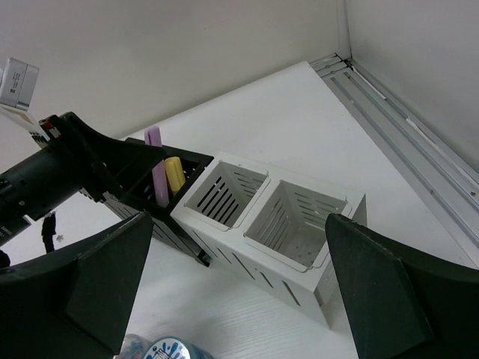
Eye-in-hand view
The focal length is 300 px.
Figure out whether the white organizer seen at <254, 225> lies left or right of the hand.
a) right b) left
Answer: a)
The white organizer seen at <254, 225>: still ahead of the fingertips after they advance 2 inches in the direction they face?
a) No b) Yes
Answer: b)
